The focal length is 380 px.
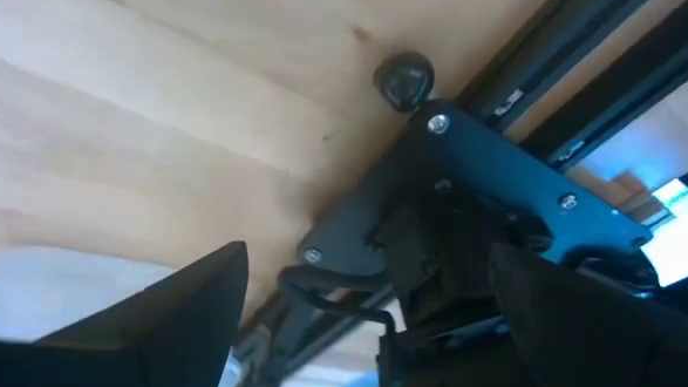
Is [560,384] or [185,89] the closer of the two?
[560,384]

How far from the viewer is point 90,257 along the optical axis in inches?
9.04

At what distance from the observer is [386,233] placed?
19.5 centimetres

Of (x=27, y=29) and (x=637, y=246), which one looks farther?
(x=637, y=246)

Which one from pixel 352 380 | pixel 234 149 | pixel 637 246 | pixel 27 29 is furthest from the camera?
pixel 352 380

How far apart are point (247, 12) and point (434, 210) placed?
0.384 ft

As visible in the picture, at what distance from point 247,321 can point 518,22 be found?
267 mm

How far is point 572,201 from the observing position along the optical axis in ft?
0.71

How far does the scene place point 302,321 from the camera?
0.26m

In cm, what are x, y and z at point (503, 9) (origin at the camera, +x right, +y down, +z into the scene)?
(6.6, -7.6, 15.9)

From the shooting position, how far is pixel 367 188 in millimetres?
192

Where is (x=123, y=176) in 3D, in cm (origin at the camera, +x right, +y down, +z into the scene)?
(-11.2, -0.9, 19.1)

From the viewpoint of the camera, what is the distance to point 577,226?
0.759 feet

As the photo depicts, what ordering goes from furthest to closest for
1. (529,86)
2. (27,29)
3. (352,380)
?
1. (352,380)
2. (529,86)
3. (27,29)

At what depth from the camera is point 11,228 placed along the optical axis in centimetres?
20.5

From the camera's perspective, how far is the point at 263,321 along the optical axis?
0.28 m

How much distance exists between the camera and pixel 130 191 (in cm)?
19.9

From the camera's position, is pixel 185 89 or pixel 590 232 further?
pixel 590 232

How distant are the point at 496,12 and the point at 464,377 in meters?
0.14

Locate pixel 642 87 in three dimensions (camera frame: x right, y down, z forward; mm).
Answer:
(139, -49, 178)

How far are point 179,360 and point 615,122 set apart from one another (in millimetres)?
215

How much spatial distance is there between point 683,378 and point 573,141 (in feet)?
0.53
